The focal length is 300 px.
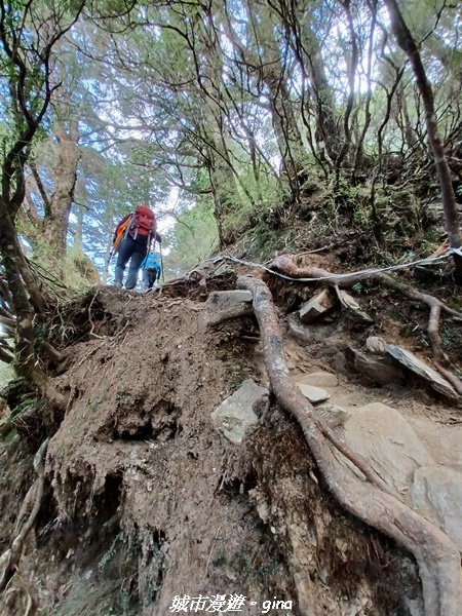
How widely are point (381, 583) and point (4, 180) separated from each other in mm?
3945

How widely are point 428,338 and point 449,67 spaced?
340cm

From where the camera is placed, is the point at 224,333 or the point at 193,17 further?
the point at 193,17

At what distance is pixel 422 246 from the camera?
3736mm

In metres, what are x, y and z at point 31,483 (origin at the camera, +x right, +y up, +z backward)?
(-2.19, -1.92, -3.32)

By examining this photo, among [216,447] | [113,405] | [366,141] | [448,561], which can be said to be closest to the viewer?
[448,561]

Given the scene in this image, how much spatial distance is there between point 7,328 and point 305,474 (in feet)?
14.0

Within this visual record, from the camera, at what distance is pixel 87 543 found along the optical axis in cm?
250

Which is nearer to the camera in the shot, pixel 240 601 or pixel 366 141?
pixel 240 601

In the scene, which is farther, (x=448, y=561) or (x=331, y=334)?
(x=331, y=334)

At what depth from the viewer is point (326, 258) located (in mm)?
4016

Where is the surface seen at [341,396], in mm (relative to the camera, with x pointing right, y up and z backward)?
(995, -801, -2729)

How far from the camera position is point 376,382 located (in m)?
2.80

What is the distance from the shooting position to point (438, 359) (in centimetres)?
259

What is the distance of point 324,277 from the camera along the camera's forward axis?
11.3 ft

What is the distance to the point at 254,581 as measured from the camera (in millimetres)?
1651

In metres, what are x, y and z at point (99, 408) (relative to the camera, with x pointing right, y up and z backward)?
(-1.29, -0.98, -2.95)

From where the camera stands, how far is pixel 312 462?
1.85 meters

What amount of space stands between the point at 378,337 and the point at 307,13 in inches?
169

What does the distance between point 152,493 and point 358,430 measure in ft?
5.19

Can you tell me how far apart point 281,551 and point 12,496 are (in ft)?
10.7

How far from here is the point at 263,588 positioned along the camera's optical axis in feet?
5.30

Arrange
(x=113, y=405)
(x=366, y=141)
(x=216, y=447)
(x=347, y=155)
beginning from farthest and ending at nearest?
(x=366, y=141) > (x=347, y=155) > (x=113, y=405) > (x=216, y=447)
